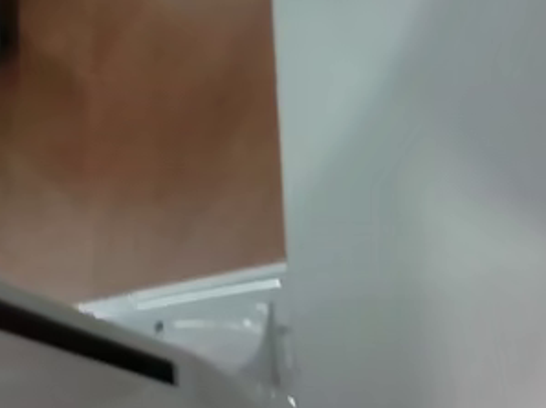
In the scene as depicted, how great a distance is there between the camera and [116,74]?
4.456ft

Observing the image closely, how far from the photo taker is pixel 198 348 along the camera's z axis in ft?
2.826

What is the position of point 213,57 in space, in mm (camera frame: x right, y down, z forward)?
(-69, -171, 1288)

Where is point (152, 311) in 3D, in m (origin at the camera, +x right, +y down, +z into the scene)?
(-0.101, 0.091, 0.931)

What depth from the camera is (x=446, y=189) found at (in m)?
0.333

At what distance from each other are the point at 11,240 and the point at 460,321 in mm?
1127

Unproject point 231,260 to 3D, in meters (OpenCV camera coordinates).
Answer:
(-0.045, 0.062, 1.202)

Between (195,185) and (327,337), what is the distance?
3.042 feet

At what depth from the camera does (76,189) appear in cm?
134.5

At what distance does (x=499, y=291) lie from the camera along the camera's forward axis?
31.7 centimetres

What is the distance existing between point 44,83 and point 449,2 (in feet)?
3.697

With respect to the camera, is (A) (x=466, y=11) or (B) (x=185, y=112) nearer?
(A) (x=466, y=11)

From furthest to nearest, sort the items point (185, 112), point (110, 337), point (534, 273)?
point (185, 112) > point (110, 337) > point (534, 273)

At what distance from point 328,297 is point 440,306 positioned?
3.5cm

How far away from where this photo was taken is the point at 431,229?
1.087 ft

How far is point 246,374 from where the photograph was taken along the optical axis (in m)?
0.837

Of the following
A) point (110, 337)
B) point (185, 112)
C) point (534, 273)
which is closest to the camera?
point (534, 273)

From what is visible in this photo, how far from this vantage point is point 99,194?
132.4cm

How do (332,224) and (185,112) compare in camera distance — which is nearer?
(332,224)

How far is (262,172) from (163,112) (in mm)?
168

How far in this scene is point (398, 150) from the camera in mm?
343

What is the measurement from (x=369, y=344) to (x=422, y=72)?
3.40 inches
